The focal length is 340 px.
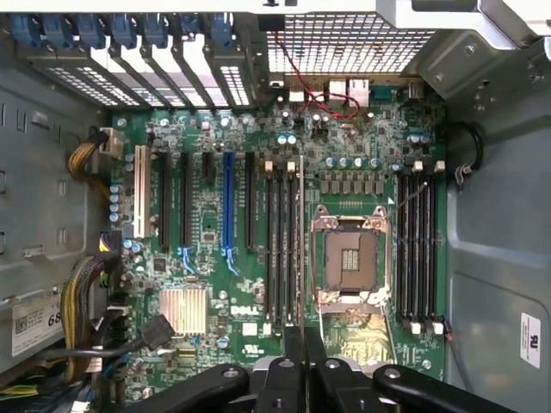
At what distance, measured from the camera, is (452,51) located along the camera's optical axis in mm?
223

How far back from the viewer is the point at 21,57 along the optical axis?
218 millimetres

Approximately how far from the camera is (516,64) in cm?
20.1

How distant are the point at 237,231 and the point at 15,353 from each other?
0.613 feet

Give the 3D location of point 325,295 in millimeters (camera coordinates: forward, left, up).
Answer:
(320, -48, -80)

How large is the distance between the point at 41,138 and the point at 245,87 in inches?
6.13

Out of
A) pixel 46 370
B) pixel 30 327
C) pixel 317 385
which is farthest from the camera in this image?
pixel 46 370

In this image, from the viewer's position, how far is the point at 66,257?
10.82 inches

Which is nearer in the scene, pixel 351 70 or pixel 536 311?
pixel 536 311

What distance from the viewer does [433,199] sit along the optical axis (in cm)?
31.9

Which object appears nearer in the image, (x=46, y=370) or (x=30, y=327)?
(x=30, y=327)

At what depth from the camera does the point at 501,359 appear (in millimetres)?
239

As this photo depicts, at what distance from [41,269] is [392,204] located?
0.297 metres

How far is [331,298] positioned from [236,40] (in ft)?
0.763

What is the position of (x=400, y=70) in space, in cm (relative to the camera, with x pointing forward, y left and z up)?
(28.2, -10.6, 11.7)

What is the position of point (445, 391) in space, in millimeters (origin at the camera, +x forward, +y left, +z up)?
(85, -43, -46)

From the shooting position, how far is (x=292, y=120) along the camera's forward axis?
1.066 feet

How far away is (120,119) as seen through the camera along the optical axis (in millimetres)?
328

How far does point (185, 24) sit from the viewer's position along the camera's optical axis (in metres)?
0.207

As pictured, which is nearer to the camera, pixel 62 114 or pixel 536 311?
pixel 536 311

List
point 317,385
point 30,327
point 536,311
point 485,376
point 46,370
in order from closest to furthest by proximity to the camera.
point 317,385, point 536,311, point 30,327, point 485,376, point 46,370

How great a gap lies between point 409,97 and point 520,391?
237mm

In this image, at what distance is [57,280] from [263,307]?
0.175 meters
